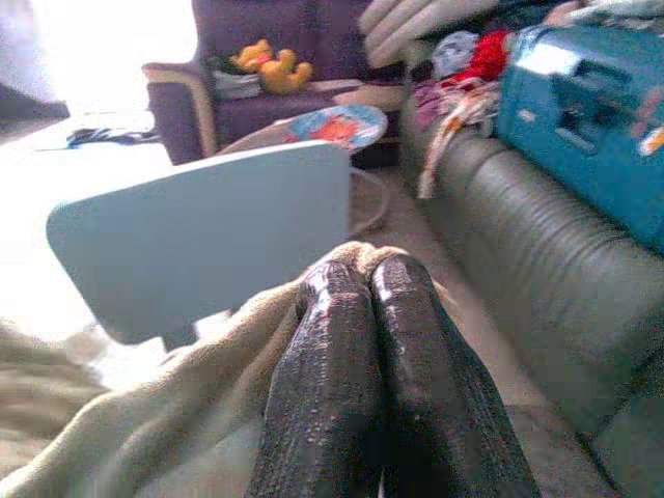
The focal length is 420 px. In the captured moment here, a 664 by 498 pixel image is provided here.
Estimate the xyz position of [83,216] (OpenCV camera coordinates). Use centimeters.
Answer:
(-25.2, -3.0, 42.2)

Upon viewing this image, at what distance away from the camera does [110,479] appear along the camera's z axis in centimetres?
9.0

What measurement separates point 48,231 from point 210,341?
1.328ft

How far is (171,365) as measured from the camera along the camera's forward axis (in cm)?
9.3

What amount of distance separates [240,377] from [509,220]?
2.852 ft

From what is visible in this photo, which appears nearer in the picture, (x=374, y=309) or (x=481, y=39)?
(x=374, y=309)

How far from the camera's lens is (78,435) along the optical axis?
91 mm

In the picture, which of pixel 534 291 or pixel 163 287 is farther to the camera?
pixel 534 291

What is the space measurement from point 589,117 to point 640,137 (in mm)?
116

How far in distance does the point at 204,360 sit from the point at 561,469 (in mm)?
960

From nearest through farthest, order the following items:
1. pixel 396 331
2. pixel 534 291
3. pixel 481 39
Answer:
1. pixel 396 331
2. pixel 534 291
3. pixel 481 39

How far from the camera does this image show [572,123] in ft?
2.61

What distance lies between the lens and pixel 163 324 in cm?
50.2

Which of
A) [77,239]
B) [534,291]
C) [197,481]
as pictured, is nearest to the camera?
[197,481]

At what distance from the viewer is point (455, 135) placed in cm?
112.2

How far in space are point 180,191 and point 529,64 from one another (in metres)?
0.80

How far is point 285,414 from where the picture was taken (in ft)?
0.19

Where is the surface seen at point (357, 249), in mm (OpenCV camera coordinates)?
(5, 1, 98)

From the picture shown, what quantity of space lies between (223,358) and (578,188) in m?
0.86

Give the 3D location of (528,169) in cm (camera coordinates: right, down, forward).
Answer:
(41.2, -16.2, 89.9)

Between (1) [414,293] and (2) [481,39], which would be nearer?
(1) [414,293]

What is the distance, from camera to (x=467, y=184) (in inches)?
40.37

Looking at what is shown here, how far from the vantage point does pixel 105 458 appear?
3.61 inches
